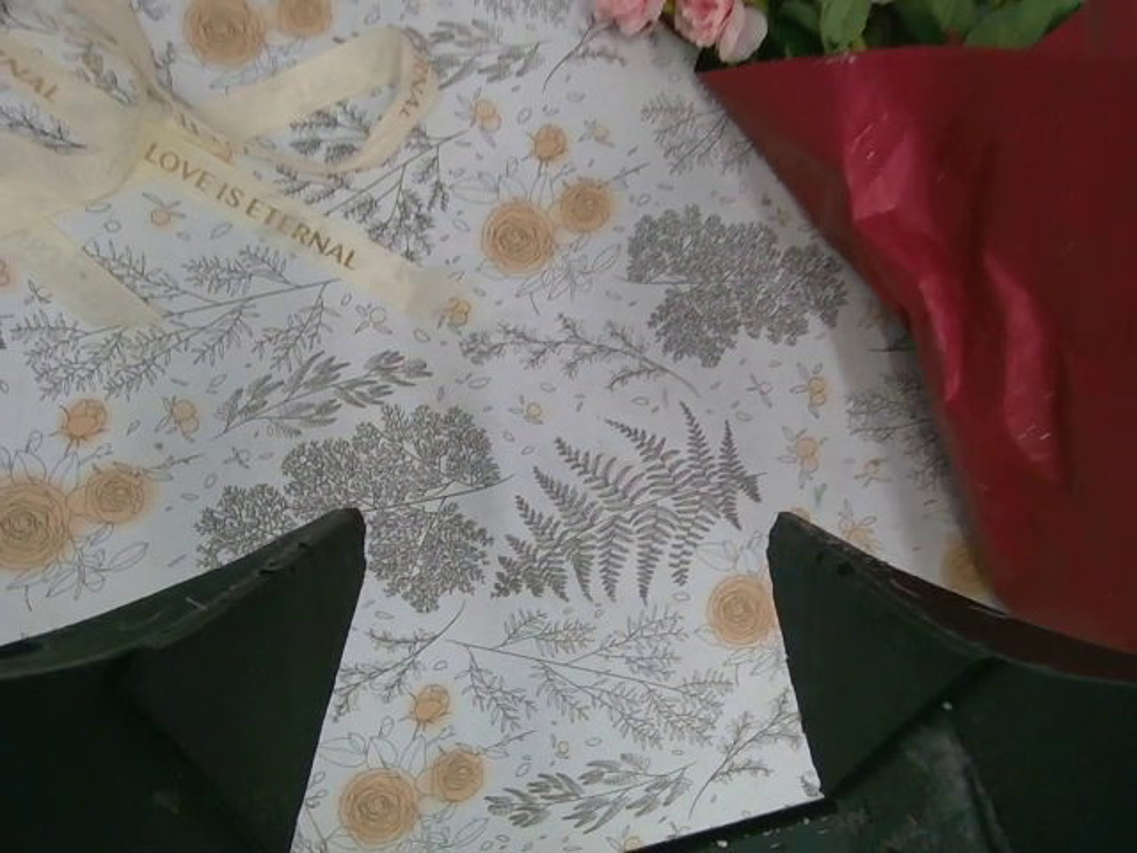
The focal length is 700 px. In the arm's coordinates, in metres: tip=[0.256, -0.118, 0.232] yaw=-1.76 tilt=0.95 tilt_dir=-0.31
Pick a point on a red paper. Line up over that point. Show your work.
Red paper: pixel (969, 176)
Going straight down, the gripper lands at: (495, 497)
Error right in the image: about 0.196 m
Error up in the image: about 0.145 m
Image right, in the arm's axes = (cos(yaw), sin(yaw)) = (cos(-1.76), sin(-1.76)) = (-0.188, -0.982)
Image up, in the arm's axes = (-sin(yaw), cos(yaw)) = (0.982, -0.188)
Move = error right * image right + error up * image up = 0.196 * (-0.188, -0.982) + 0.145 * (0.982, -0.188) = (0.106, -0.220) m
Goal = tip + move = (0.256, -0.118) + (0.106, -0.220) = (0.362, -0.338) m
Length of the move = sqrt(0.106^2 + (-0.220)^2) = 0.244 m
Already lined up (within 0.02 m)? 0.244 >= 0.02, so no
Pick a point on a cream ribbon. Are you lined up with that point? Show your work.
Cream ribbon: pixel (151, 141)
Going straight down, the gripper lands at: (495, 497)
Error right in the image: about -0.176 m
Error up in the image: about 0.176 m
Image right, in the arm's axes = (cos(yaw), sin(yaw)) = (cos(-1.76), sin(-1.76)) = (-0.188, -0.982)
Image up, in the arm's axes = (-sin(yaw), cos(yaw)) = (0.982, -0.188)
Move = error right * image right + error up * image up = -0.176 * (-0.188, -0.982) + 0.176 * (0.982, -0.188) = (0.206, 0.140) m
Goal = tip + move = (0.256, -0.118) + (0.206, 0.140) = (0.462, 0.022) m
Length of the move = sqrt(0.206^2 + 0.140^2) = 0.249 m
Lined up (within 0.02 m)? 0.249 >= 0.02, so no
